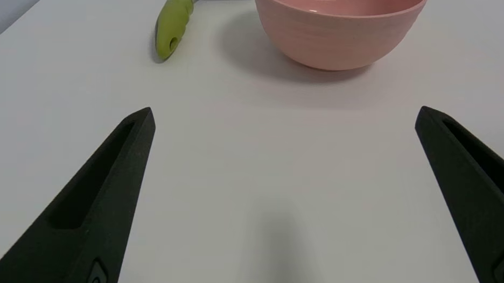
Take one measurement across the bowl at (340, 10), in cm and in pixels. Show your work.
Physical size ≈ 12.5 cm
Edges: (257, 10), (420, 10)
Apparent size = 420 - 257 = 163 px
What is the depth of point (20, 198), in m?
0.216
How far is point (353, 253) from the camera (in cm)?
19.2
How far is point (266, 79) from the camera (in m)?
0.312
